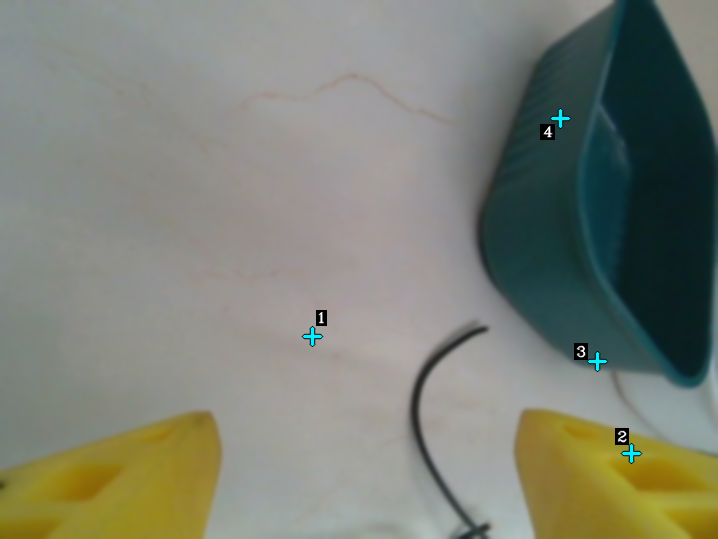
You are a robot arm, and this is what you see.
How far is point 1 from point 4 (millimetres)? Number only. 172
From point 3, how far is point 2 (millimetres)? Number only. 204
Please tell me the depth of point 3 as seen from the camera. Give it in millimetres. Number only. 251
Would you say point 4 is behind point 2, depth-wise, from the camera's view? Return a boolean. True
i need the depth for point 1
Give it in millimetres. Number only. 172
